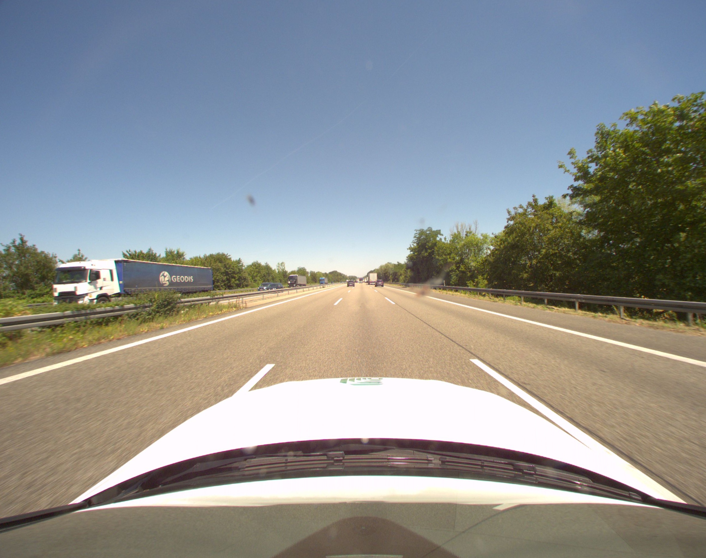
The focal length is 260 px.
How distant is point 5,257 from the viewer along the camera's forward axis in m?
24.3

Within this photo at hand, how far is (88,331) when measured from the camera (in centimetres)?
725

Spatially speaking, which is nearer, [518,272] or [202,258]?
[518,272]

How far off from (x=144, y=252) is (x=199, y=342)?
1620 inches

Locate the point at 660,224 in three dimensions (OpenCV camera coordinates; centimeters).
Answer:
(1329, -231, 1161)

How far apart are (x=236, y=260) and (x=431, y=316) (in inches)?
2592

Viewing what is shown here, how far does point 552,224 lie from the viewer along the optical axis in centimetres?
2044

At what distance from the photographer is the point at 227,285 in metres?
57.8

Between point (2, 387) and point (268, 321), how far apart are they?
6273mm

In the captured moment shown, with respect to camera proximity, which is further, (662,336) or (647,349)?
(662,336)

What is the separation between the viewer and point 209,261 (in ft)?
174

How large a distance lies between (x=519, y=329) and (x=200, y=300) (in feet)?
45.8

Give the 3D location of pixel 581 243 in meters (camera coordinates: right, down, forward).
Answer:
(14.56, -2.15, 17.20)

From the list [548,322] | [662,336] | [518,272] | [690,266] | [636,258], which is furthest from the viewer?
[518,272]

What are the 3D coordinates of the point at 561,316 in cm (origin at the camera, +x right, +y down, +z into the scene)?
(804, 151, 1044)

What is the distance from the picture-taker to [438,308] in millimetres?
13422

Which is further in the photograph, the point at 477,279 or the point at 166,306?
the point at 477,279

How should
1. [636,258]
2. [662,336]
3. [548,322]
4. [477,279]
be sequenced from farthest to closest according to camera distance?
1. [477,279]
2. [636,258]
3. [548,322]
4. [662,336]

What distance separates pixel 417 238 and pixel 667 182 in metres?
38.3

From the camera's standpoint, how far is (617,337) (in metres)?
6.60

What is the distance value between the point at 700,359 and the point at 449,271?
3432 centimetres

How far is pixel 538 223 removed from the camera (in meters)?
19.1

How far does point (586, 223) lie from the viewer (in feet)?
51.7
